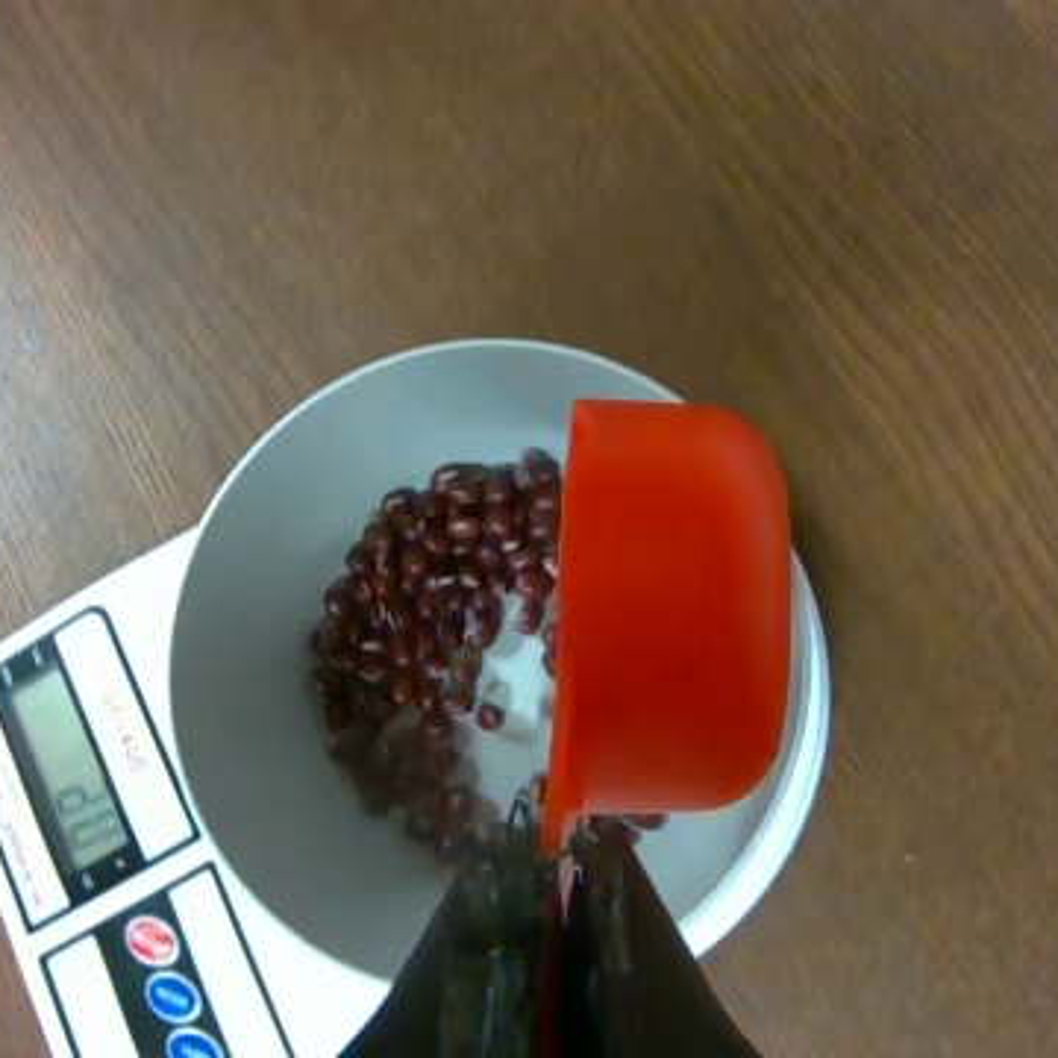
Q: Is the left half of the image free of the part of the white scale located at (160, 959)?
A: no
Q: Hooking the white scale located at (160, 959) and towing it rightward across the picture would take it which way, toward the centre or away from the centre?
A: toward the centre
